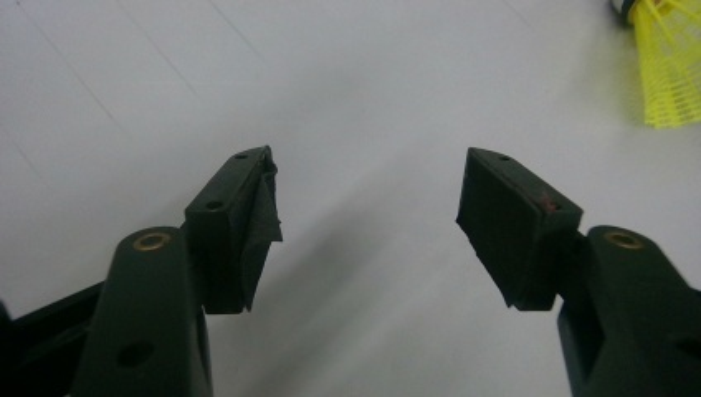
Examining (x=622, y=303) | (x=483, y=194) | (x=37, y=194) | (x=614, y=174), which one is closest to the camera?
(x=622, y=303)

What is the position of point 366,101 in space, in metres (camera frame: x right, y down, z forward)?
(0.007, -0.042, 0.155)

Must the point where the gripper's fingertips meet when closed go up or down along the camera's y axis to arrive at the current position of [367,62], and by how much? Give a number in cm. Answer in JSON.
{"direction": "up", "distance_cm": 5.7}

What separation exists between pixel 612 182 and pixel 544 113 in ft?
0.145

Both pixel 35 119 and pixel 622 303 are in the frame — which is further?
pixel 35 119

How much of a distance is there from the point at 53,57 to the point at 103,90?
0.023 m

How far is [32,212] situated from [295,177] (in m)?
0.090

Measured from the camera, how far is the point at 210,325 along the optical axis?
122 mm

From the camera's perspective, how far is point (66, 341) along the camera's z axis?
0.208ft

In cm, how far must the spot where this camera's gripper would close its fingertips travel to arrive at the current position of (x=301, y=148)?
4.7

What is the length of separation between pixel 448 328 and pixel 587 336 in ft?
0.240

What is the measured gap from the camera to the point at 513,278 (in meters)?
0.085

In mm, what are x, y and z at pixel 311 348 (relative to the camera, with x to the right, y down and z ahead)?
(-14, 52, 125)

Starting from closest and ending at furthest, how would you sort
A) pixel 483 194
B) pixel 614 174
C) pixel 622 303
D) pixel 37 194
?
pixel 622 303, pixel 483 194, pixel 37 194, pixel 614 174

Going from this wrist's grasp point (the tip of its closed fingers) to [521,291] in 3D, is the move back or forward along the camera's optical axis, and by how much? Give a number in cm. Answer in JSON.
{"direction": "back", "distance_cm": 2.5}

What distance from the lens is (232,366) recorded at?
0.120 metres

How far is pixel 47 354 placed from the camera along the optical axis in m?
0.061

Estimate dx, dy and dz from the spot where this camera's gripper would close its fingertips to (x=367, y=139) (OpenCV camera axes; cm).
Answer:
(0.2, -2.0, 4.2)

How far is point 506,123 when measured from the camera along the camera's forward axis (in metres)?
0.164

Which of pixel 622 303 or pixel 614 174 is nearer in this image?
pixel 622 303

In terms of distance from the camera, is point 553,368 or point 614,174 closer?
point 553,368

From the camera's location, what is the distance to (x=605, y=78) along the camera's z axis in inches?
7.12

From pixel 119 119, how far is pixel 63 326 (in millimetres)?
94

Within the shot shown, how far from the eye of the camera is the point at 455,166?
0.154m

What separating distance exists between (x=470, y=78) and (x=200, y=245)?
0.143 m

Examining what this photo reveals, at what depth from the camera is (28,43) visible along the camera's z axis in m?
0.137

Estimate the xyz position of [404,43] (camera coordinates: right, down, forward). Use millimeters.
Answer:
(25, -72, 166)
